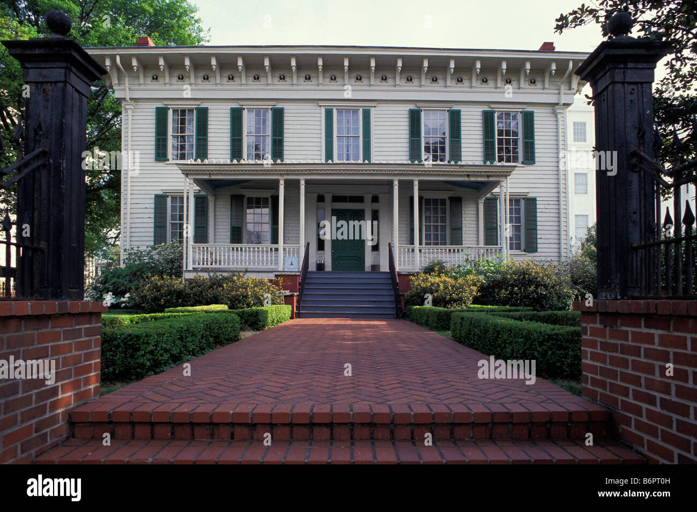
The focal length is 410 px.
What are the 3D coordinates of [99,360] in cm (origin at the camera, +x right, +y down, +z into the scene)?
(-196, 82, 325)

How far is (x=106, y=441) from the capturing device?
2.76m

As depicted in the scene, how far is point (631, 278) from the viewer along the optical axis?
281cm

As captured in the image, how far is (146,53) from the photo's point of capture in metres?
14.4

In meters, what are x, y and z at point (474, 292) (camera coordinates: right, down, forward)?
(3.03, 0.87, 9.95)

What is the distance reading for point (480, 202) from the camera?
47.3 ft

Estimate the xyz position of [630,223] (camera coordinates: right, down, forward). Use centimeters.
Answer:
(193, -22, 284)

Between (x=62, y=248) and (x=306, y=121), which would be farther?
(x=306, y=121)

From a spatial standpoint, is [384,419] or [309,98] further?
[309,98]

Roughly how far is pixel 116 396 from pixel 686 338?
151 inches

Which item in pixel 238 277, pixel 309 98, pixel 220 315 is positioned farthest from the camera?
pixel 309 98

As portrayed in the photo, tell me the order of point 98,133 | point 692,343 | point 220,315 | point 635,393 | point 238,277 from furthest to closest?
point 98,133 > point 238,277 > point 220,315 > point 635,393 > point 692,343

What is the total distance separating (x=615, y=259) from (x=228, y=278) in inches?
362

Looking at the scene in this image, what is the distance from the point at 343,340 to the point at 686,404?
5.08m

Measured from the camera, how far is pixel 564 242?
15156mm

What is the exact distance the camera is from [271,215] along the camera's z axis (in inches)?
578

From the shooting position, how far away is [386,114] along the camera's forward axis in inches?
599

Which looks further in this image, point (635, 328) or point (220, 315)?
point (220, 315)

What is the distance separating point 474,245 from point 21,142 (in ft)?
42.5

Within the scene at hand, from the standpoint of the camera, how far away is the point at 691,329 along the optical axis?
2146 mm

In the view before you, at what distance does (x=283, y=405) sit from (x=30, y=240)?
206 centimetres

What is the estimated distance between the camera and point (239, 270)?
12695 mm
